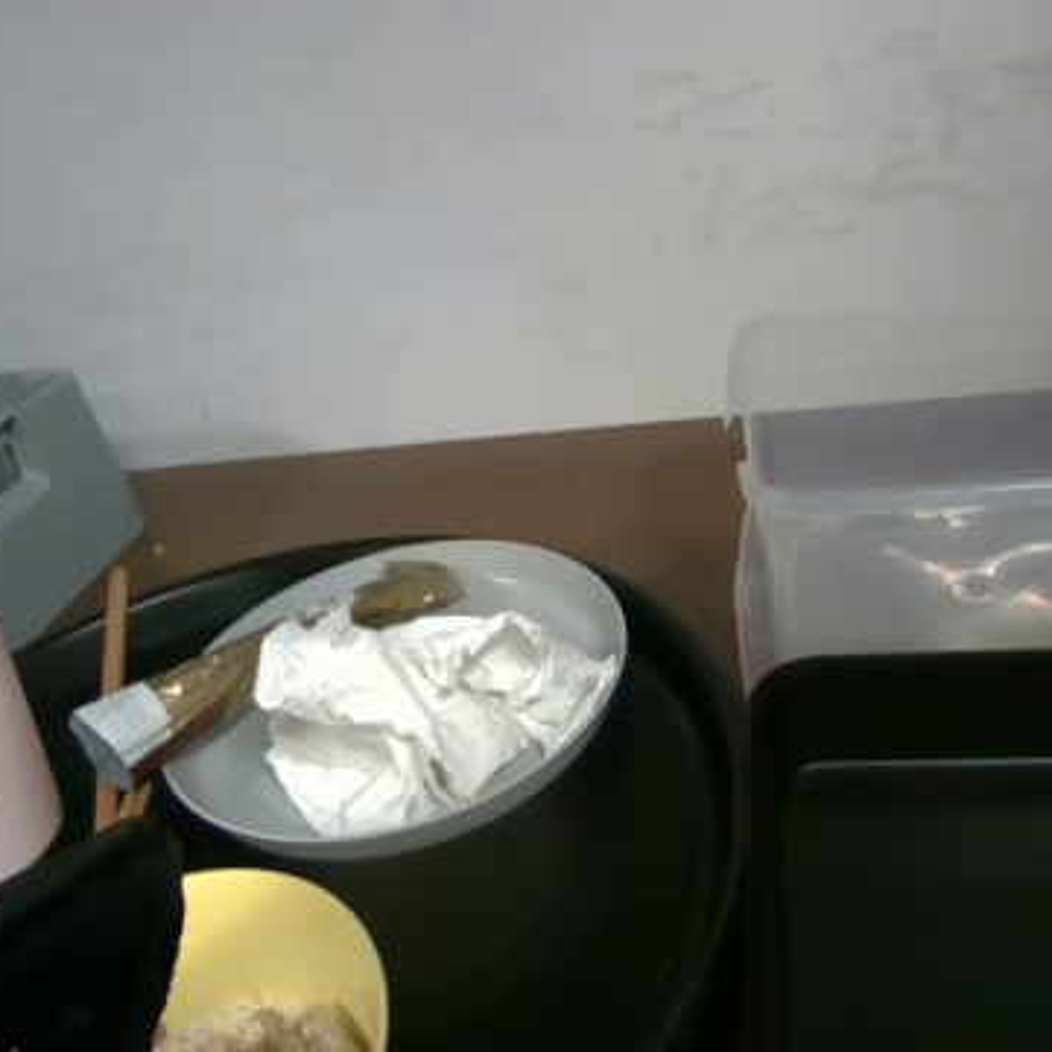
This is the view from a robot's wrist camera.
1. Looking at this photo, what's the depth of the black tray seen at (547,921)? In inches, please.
11
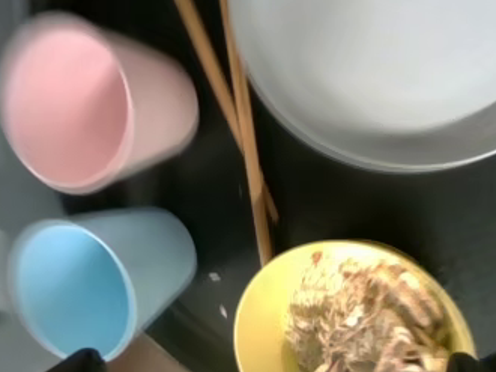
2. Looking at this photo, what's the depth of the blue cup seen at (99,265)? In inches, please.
11
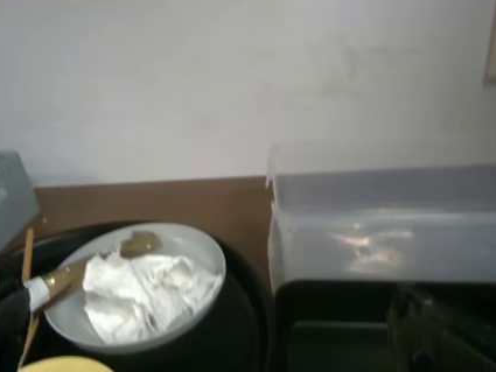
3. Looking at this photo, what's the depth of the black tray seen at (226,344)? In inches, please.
13
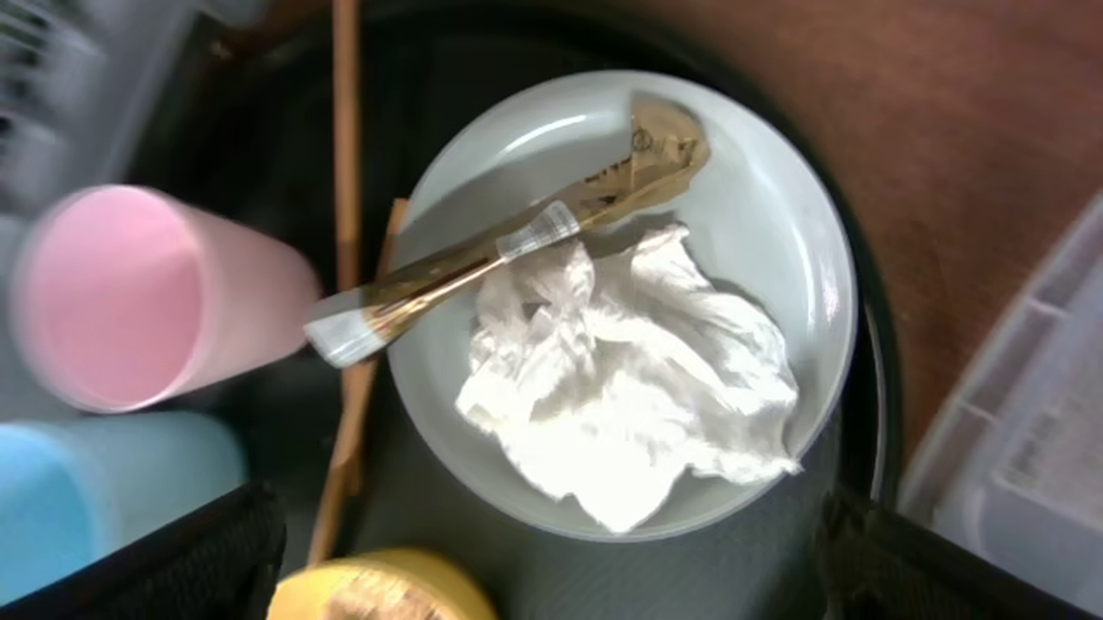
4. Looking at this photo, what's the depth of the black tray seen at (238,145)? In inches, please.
11
